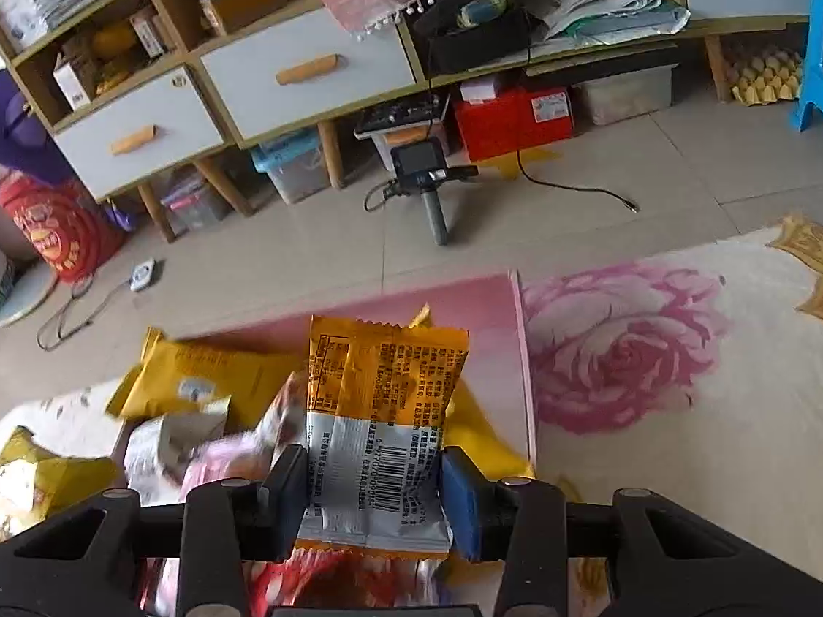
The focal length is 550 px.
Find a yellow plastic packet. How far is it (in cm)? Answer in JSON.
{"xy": [375, 414], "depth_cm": 12.8}
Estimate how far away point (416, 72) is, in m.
0.93
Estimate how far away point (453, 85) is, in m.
1.00
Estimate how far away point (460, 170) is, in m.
0.96
